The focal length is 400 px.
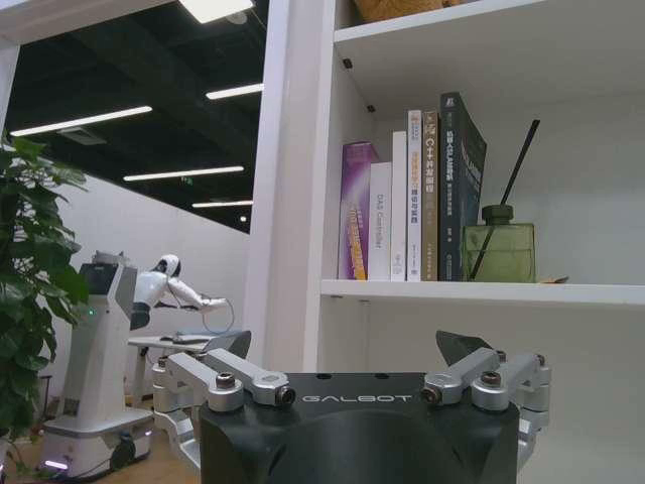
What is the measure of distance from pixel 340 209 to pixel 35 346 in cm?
196.4

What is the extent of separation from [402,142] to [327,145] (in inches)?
4.09

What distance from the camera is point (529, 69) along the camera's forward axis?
56.4cm

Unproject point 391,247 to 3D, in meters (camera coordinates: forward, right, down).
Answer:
(0.516, 0.091, 0.001)

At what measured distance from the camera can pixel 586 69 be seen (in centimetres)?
55.7

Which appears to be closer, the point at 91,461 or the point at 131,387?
the point at 91,461

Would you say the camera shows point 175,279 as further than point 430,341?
Yes

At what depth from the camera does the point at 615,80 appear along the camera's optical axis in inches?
22.75

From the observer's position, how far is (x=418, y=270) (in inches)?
19.60

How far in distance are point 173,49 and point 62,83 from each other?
1771mm

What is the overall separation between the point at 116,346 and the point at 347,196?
2.334 metres

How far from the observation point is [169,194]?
711.6 centimetres

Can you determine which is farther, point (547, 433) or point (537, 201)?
point (537, 201)

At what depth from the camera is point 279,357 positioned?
0.756 metres

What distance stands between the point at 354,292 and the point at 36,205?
199.7 centimetres

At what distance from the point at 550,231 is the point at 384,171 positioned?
0.962 ft

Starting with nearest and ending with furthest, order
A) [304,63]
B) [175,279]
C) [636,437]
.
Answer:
[636,437] < [304,63] < [175,279]

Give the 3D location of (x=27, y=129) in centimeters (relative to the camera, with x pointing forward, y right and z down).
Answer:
(526.8, -392.2, -156.6)

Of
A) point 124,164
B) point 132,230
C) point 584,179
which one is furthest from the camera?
point 124,164

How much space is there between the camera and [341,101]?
1.864 feet

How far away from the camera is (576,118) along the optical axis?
625 millimetres

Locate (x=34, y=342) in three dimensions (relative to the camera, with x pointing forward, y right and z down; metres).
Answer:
(1.851, -1.346, 0.451)

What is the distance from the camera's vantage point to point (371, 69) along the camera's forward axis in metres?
0.590
